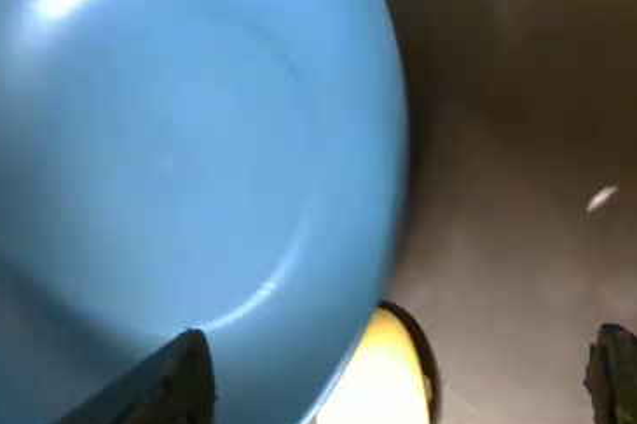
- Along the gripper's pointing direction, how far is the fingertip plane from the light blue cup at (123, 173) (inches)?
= 4.4
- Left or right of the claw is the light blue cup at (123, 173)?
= left
